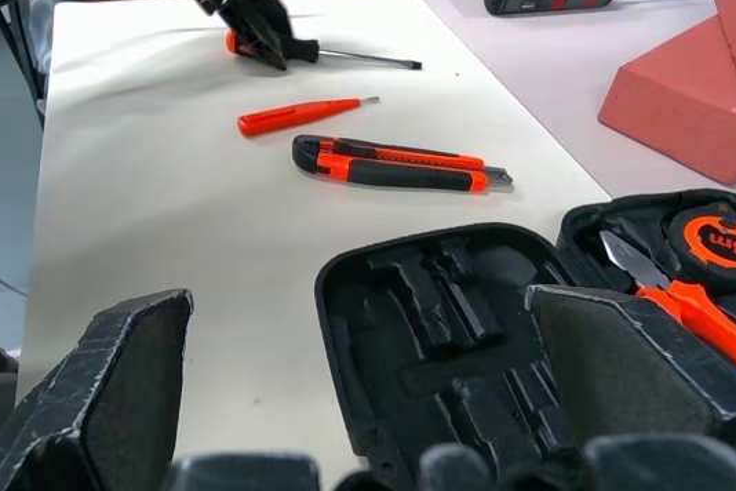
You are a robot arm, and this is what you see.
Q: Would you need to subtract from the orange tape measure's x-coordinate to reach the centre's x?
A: Yes.
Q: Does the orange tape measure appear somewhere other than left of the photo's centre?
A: Yes.
